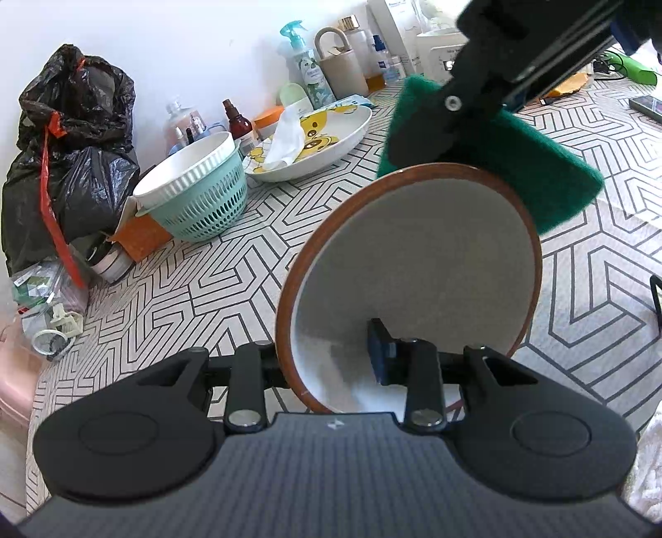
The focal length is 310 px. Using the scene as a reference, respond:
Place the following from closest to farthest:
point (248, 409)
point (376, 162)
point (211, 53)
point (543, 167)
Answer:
1. point (248, 409)
2. point (543, 167)
3. point (376, 162)
4. point (211, 53)

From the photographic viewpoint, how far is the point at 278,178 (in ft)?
1.210

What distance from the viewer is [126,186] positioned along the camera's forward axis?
1.249 ft

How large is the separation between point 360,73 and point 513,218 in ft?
1.966

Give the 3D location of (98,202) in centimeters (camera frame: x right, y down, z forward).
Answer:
(-34.3, -7.6, 34.6)

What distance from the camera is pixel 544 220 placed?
0.334ft

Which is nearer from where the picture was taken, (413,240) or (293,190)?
(413,240)

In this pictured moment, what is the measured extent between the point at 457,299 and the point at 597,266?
0.419 ft

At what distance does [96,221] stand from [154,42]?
0.350m

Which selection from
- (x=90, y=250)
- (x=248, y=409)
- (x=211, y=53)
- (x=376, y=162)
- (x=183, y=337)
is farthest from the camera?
(x=211, y=53)

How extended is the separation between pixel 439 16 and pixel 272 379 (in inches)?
27.56

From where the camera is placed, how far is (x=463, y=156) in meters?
0.101

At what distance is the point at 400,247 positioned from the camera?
0.099 meters

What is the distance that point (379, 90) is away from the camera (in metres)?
0.609

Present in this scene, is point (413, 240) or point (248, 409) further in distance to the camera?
point (413, 240)

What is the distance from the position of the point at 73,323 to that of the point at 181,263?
8.73 inches

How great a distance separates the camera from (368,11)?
551 millimetres

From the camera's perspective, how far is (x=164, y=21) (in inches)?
15.15

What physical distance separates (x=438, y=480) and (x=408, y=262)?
7.3cm

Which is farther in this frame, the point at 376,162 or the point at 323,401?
the point at 376,162

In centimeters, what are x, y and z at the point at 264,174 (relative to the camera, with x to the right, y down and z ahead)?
(-8.6, -9.9, 36.2)

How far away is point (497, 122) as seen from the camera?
88mm

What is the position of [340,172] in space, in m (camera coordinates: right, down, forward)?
(0.007, -0.101, 0.365)
